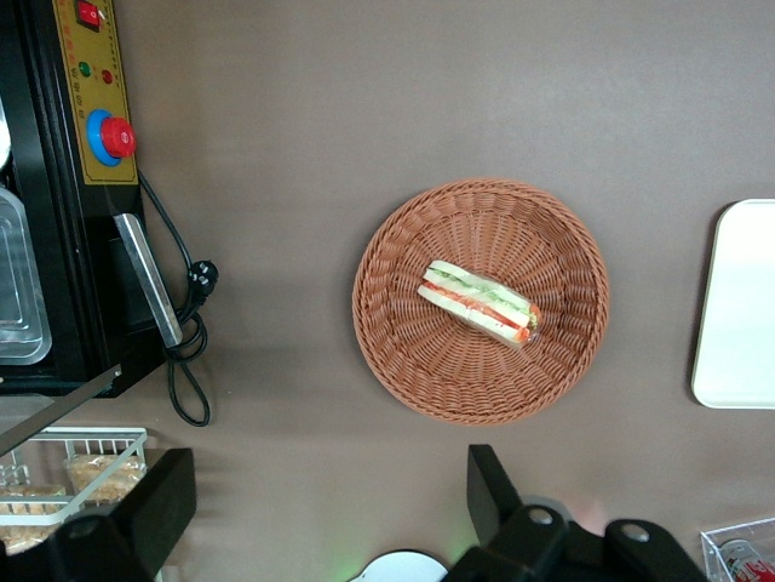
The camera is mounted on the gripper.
Judged by actual dimensions rather than image size, the smaller of the sandwich and the round reddish-brown basket at 400,352 is the sandwich.
The round reddish-brown basket at 400,352, compared to the cream tray at 740,303, appears on the left side in the image.
To reach the cream tray at 740,303, the sandwich would have to move horizontally in the image, toward the right.
